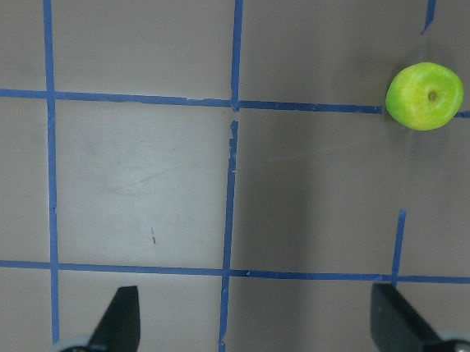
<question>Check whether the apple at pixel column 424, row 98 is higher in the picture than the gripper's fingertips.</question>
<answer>yes</answer>
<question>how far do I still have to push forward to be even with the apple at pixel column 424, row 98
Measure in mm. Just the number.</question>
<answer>290</answer>
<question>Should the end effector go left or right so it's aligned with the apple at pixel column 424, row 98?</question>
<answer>right</answer>
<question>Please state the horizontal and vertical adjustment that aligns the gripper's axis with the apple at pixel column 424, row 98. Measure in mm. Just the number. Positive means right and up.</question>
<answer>[216, 93]</answer>
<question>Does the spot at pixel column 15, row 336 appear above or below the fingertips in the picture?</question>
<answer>below</answer>
